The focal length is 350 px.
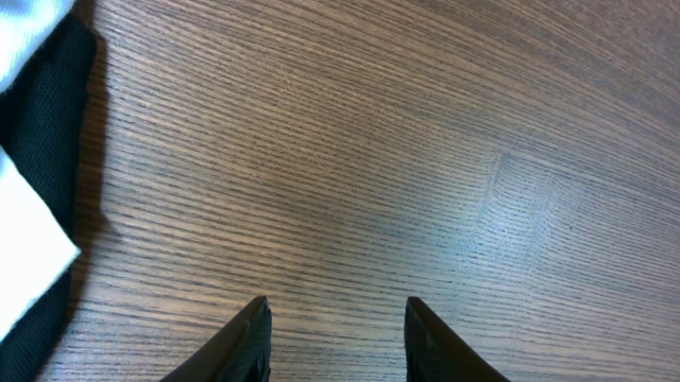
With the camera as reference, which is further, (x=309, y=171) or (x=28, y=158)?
(x=309, y=171)

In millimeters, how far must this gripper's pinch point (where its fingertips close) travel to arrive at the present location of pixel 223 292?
51

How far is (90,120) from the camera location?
0.106 m

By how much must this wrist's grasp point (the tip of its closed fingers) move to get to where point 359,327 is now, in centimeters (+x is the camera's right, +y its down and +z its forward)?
(0.9, 2.3, 4.9)

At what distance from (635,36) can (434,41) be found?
0.126 meters

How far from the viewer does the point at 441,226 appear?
0.153 metres

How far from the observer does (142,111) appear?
11.1 centimetres

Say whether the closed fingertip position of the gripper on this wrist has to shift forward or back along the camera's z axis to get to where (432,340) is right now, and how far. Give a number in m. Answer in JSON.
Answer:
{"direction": "back", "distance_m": 0.027}

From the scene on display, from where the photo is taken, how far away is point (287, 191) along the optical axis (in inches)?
5.07

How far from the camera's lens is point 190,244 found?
0.119 metres

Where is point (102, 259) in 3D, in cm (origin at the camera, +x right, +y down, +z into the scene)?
(-7.7, 2.2, 11.1)

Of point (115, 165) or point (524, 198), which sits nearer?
point (115, 165)

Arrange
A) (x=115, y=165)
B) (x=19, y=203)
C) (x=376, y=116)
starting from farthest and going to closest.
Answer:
1. (x=376, y=116)
2. (x=115, y=165)
3. (x=19, y=203)

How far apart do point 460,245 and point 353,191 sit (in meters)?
0.059

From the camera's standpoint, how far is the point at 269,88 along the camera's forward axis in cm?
12.3

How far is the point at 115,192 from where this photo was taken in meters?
0.110

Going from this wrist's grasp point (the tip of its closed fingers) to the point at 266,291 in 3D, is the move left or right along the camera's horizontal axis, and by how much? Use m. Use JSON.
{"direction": "left", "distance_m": 0.027}

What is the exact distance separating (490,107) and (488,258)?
70mm

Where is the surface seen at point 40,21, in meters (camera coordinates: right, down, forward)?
(-0.078, -0.044, 0.089)

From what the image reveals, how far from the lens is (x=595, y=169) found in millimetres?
181

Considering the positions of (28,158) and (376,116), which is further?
(376,116)

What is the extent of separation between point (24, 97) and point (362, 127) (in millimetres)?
102

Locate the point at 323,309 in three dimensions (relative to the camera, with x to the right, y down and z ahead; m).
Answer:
(-0.007, 0.047, 0.138)

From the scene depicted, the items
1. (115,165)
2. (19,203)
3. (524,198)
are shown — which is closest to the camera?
(19,203)

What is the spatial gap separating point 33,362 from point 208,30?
11.6cm

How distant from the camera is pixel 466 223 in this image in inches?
6.19

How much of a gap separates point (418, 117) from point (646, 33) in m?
0.149
